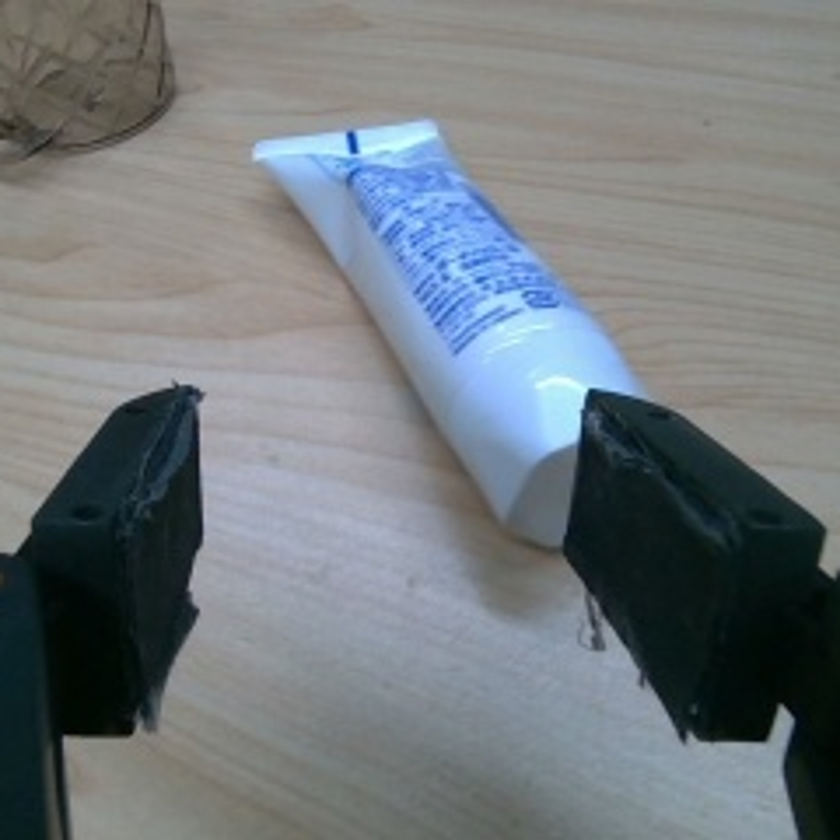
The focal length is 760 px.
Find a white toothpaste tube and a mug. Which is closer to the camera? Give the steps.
White toothpaste tube: at (502, 348), depth ≈ 14.8 cm
Mug: at (64, 57), depth ≈ 25.2 cm
Depths: 14.8 < 25.2
Closer: white toothpaste tube
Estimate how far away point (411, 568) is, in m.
0.16
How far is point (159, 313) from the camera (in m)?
0.22
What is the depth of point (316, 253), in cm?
23.0
